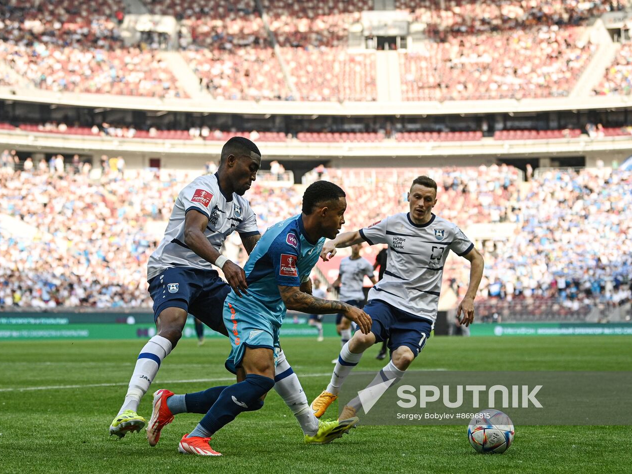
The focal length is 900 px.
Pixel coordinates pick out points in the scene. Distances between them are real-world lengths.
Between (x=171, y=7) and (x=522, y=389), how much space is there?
156 ft

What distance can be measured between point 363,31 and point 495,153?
11.5 m

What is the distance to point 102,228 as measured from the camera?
139 ft

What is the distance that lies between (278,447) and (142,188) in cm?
4092

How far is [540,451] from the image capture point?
6.79 meters

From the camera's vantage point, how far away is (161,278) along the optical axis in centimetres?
740

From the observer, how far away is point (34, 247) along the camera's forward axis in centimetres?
3956

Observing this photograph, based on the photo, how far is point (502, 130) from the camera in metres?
53.7

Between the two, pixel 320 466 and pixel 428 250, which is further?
pixel 428 250

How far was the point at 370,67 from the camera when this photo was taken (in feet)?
183

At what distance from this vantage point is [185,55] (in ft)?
178

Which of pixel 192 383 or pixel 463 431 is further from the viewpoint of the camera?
pixel 192 383

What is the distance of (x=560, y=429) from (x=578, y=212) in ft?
121

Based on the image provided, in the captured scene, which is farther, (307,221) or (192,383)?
(192,383)

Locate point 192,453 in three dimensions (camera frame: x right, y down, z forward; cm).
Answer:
(-89, 157, 654)

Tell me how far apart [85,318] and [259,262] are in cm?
2858

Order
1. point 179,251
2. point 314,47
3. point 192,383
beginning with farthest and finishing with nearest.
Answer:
point 314,47 > point 192,383 > point 179,251

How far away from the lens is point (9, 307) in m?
32.9

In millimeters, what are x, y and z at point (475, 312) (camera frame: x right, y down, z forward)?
(6675, 3165, 37738)

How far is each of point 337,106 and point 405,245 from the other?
44479 millimetres

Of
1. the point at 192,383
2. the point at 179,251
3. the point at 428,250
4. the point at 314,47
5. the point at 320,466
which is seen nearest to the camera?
the point at 320,466

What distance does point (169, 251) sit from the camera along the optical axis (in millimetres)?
7551

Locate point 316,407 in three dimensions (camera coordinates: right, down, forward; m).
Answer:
(0.01, 1.57, 8.36)
